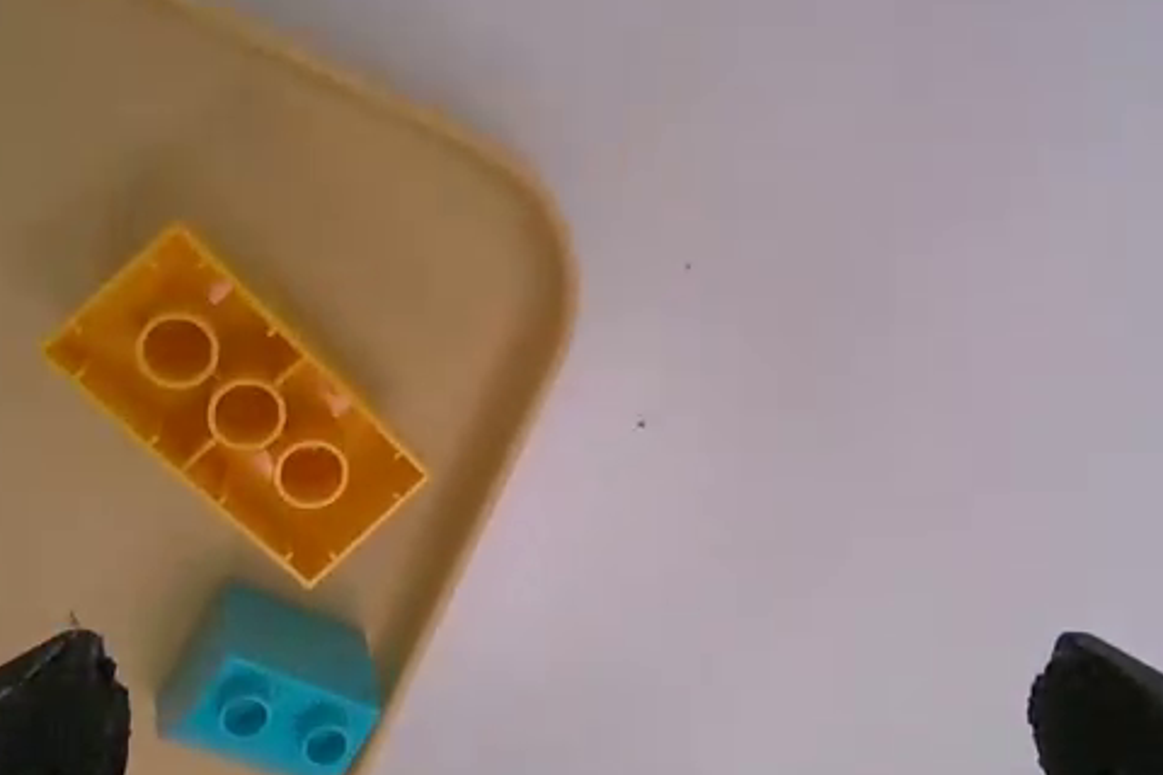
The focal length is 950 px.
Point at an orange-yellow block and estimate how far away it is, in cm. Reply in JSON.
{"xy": [243, 405], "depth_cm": 17.1}
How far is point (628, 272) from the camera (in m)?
0.208
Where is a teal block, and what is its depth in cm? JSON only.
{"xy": [275, 681], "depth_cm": 17.5}
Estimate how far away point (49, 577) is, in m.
0.185
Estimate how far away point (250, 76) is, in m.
0.175
